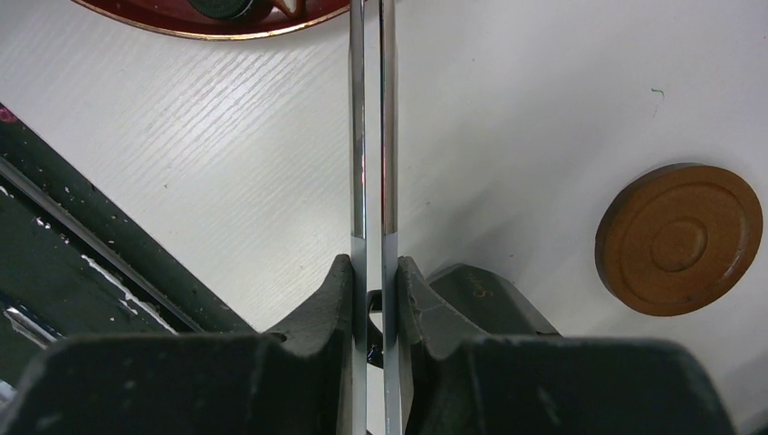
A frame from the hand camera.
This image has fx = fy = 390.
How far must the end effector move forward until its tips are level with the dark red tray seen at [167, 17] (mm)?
~138 mm

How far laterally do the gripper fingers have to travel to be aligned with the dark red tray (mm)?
116 mm to the left

